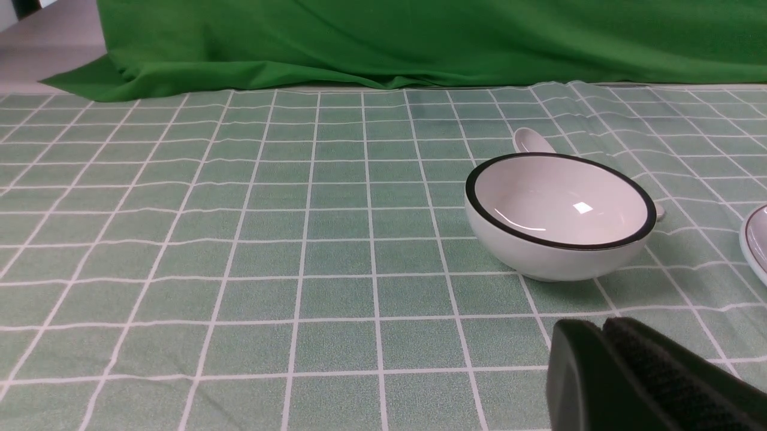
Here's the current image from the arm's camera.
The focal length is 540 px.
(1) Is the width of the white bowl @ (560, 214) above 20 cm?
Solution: no
